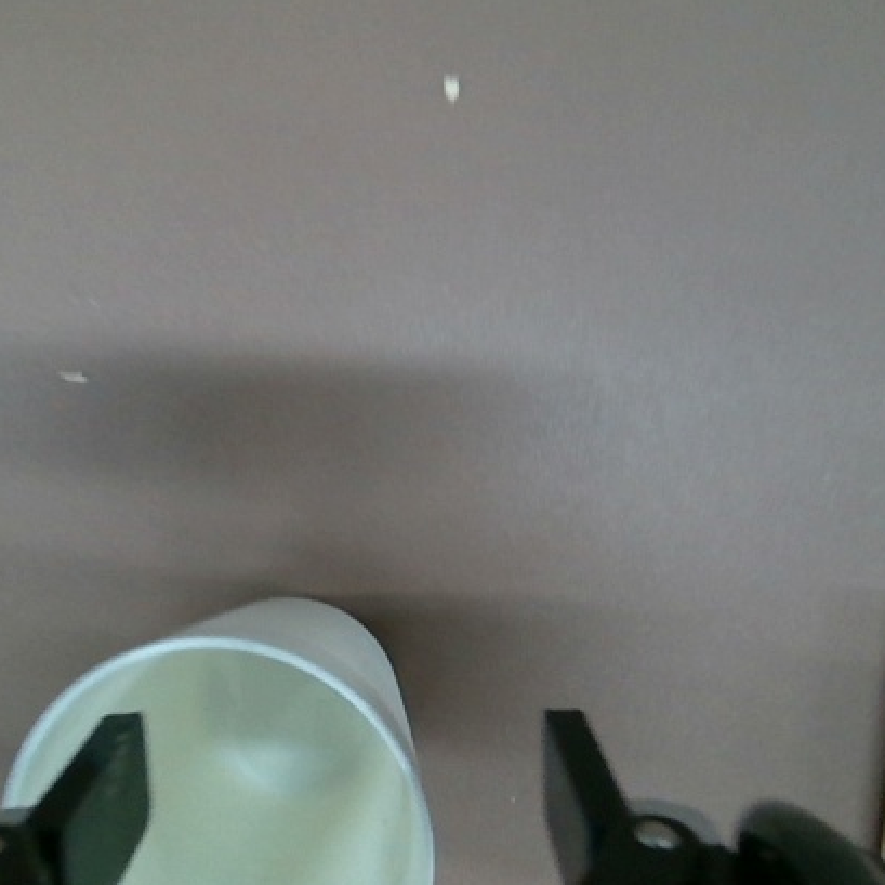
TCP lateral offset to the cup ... 1.5 cm left
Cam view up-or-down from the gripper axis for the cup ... Down
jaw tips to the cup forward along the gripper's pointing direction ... 3.4 cm
